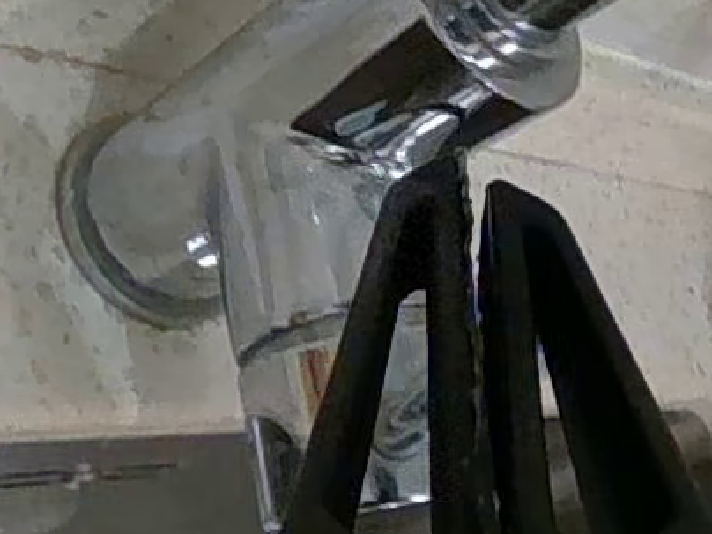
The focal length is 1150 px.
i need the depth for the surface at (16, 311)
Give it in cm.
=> The camera sees the surface at (16, 311) at a depth of 24.2 centimetres.
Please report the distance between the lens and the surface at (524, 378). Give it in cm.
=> Relative to the camera, the surface at (524, 378) sits at a depth of 10.4 centimetres.
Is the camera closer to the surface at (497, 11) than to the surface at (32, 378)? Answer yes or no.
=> yes
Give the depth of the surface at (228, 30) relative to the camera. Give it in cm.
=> Looking through the camera, the surface at (228, 30) is about 27.8 centimetres away.
